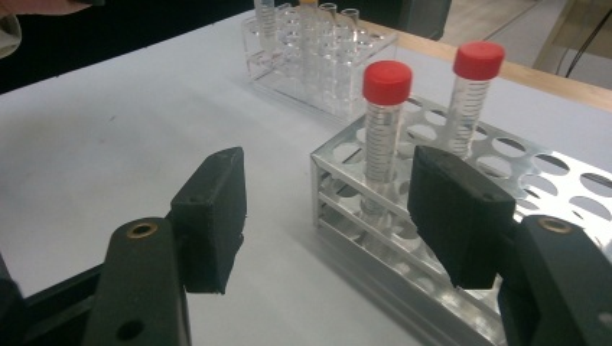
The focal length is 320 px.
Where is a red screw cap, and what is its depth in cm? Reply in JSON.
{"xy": [387, 75], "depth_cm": 13.4}
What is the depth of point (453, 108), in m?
0.17
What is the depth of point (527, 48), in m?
2.02
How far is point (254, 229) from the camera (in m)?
0.24
